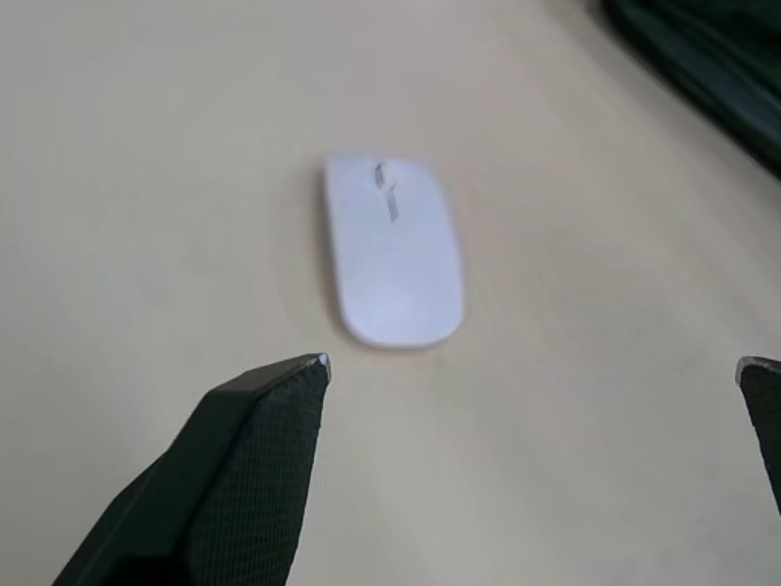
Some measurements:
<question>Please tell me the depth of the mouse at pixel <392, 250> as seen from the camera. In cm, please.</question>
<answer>27.2</answer>
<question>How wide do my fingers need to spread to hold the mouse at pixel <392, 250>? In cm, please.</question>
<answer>5.9</answer>
